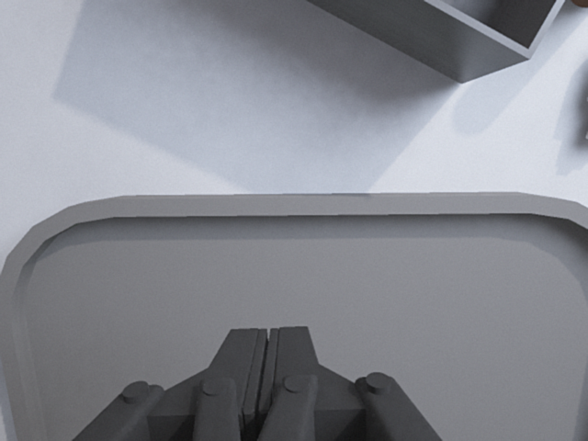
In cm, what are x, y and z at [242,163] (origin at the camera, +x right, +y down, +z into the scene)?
(-2.3, -2.6, 16.1)

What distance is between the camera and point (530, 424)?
0.185 m

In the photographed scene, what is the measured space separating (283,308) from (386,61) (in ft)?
0.393

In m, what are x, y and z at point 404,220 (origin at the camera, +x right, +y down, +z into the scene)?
(0.050, 0.000, 0.163)

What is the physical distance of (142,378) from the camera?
18.0 cm

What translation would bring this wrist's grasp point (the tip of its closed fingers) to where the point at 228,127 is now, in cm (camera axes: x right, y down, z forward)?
(-2.3, -7.6, 6.3)

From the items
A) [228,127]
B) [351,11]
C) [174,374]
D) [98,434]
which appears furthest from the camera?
[174,374]

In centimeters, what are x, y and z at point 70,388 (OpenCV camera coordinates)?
(-11.3, 8.5, 18.2)

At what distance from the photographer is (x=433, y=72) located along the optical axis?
0.501ft

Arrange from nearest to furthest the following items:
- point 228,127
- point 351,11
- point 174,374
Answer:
point 351,11 < point 228,127 < point 174,374

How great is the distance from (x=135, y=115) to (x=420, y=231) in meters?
0.137

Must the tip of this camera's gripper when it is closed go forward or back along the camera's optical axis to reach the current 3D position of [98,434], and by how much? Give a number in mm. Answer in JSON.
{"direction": "back", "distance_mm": 36}

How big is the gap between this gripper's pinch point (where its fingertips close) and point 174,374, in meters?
0.109

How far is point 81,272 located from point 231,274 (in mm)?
70

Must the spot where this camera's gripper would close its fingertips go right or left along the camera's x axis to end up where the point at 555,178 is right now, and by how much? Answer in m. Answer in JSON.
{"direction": "right", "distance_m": 0.124}

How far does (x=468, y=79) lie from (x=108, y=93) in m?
0.151

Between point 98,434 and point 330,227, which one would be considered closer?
point 98,434

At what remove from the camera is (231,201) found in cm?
15.2

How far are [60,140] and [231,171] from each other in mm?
76

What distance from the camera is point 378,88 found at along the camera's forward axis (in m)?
0.154

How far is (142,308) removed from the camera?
17.2 centimetres

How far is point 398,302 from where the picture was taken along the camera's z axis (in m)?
0.171

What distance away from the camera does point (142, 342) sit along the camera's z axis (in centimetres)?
17.6

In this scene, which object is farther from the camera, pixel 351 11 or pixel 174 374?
pixel 174 374

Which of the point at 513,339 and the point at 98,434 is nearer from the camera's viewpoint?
the point at 98,434

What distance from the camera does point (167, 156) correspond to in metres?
0.160

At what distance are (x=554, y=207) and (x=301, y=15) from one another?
13.3 cm
